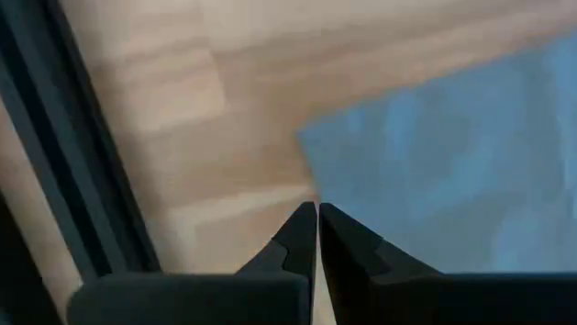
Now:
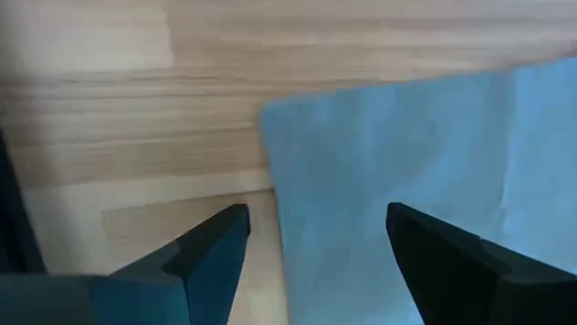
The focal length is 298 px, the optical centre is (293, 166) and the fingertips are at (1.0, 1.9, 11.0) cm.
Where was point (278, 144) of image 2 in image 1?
[318, 158]
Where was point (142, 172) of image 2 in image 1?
[219, 192]
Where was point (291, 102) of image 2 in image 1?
[322, 119]
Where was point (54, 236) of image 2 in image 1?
[166, 247]
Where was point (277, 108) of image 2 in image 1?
[311, 127]
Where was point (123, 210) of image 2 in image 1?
[209, 222]
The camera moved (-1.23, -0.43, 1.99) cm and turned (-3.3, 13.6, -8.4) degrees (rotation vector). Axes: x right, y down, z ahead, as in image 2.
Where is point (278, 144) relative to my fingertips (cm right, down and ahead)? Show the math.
Match in image 1: (318, 158)
Lens distortion: small
With the camera's turn undone = (318, 158) rotated by (3.3, -13.6, 8.4) degrees = (249, 139)
Parallax in x = 249 - 278 = -29 px
Pixels from centre = 249 - 293 = -44 px
Depth = (focal length · move right - pixels from centre · move ahead) / parallax = (298 · (-1.23) - (-44) · 1.99) / (-29) = (-366.54 - (-87.56)) / (-29) = -278.98 / (-29) = 9.6 cm
Right of the camera = (x - centre x) · depth / focal length = (278 - 293) · 9.6 / 298 = -0.5 cm
Down from the camera = (y - centre y) · depth / focal length = (144 - 166) · 9.6 / 298 = -0.7 cm
Offset = (right, down, depth) - fingertips = (-0.5, -0.7, 9.6) - (1.0, 1.9, 11.0) = (-1.5, -2.6, -1.4) cm
Would closing now pinch that exact spot? no
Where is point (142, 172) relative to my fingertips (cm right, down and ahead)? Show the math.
Match in image 1: (219, 192)
Lens distortion: small
With the camera's turn undone = (219, 192) rotated by (3.3, -13.6, 8.4) degrees = (136, 159)
Parallax in y = 159 - 172 = -13 px
Pixels from centre = 159 - 166 = -7 px
Depth = (focal length · move down - pixels from centre · move ahead) / parallax = (298 · (-0.43) - (-7) · 1.99) / (-13) = (-128.14 - (-13.93)) / (-13) = -114.21 / (-13) = 8.8 cm
Right of the camera = (x - centre x) · depth / focal length = (142 - 293) · 8.8 / 298 = -4.5 cm
Down from the camera = (y - centre y) · depth / focal length = (172 - 166) · 8.8 / 298 = 0.2 cm
Offset = (right, down, depth) - fingertips = (-4.5, 0.2, 8.8) - (1.0, 1.9, 11.0) = (-5.5, -1.7, -2.2) cm
Would closing now pinch that exact spot? no
